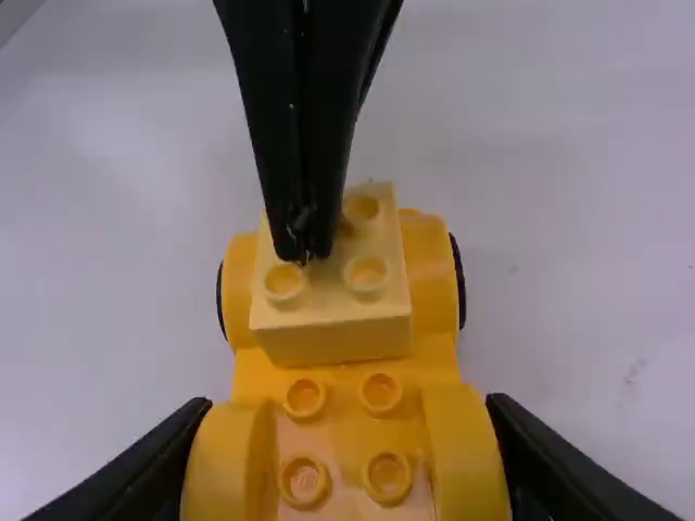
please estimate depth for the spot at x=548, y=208 143 millimetres
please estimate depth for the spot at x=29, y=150 203 millimetres
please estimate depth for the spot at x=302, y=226 75 millimetres
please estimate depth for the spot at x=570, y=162 154 millimetres
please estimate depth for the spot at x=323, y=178 71 millimetres
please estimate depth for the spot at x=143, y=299 141 millimetres
